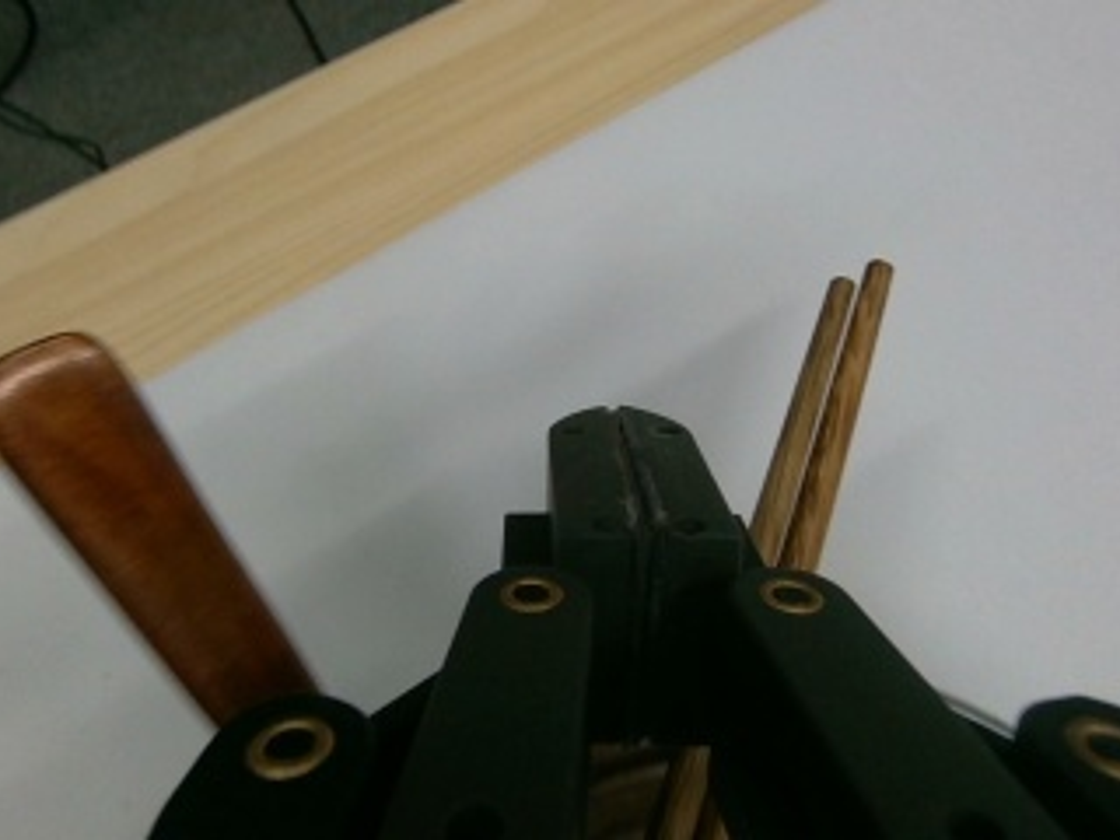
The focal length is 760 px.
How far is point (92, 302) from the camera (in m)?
0.220
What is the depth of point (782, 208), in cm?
20.2
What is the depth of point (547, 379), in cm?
18.4
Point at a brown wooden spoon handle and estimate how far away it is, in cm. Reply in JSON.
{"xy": [75, 435], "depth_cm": 8.3}
